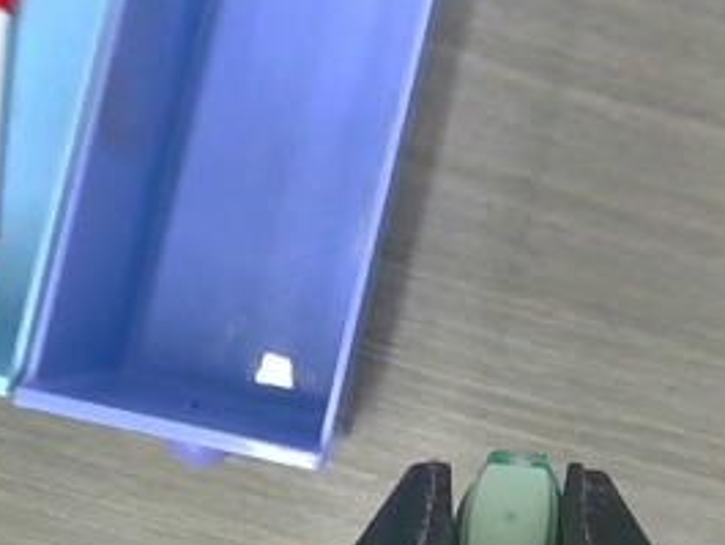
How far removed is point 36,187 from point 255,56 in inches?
3.04

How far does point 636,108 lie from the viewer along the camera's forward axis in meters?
0.334

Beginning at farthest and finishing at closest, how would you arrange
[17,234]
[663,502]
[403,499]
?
[17,234] → [663,502] → [403,499]

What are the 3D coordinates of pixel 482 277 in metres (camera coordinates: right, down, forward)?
(0.038, 0.002, 0.335)

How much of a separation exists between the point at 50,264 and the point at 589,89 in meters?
0.168

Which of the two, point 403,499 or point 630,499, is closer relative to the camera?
point 403,499

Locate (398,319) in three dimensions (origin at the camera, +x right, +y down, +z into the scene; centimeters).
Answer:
(1.2, 1.5, 33.7)

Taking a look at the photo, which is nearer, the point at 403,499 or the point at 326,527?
the point at 403,499

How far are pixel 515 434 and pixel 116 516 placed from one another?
12.6cm

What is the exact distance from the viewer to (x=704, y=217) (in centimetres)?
32.9

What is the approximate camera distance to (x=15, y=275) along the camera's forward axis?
1.133ft

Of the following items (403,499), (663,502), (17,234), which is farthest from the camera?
(17,234)

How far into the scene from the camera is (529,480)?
0.438 ft

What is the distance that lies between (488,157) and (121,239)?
0.112 meters

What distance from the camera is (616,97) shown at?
0.335 metres

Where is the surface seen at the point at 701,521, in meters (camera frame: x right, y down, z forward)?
(0.107, 0.079, 0.323)

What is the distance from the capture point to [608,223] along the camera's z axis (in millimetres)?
333

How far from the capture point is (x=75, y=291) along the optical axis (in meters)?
0.288

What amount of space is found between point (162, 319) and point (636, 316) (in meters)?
0.146

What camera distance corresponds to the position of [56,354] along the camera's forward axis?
11.20 inches

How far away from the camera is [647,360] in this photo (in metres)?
0.328

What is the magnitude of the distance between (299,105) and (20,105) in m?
0.084
